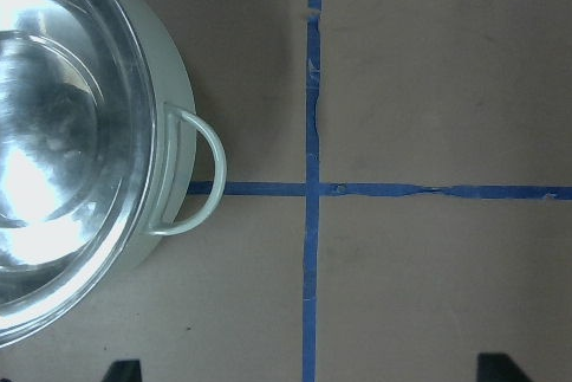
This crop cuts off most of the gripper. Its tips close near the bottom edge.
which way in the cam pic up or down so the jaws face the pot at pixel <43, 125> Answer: Up
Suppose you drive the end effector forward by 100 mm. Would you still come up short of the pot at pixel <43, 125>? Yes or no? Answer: Yes
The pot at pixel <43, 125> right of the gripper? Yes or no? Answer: No
